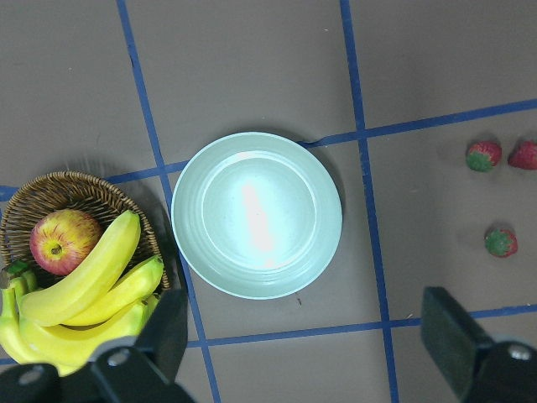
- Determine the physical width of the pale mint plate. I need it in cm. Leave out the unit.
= 19.4
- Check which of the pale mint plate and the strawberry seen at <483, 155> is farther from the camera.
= pale mint plate
